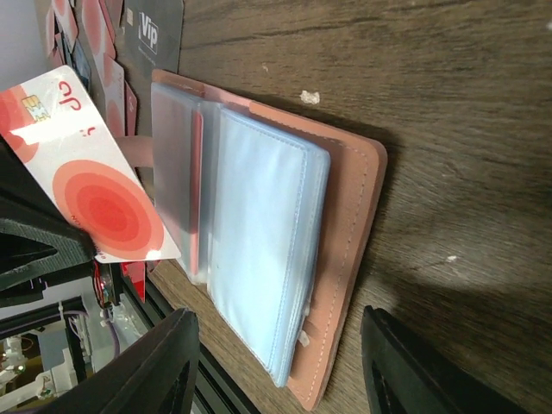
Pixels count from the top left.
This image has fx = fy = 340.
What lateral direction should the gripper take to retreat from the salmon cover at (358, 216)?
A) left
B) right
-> A) left
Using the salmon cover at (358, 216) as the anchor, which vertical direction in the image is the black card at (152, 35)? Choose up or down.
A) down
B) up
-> B) up
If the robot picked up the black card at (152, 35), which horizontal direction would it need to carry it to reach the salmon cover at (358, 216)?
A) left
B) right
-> B) right
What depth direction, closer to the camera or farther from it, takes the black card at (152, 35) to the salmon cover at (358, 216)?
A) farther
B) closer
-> B) closer
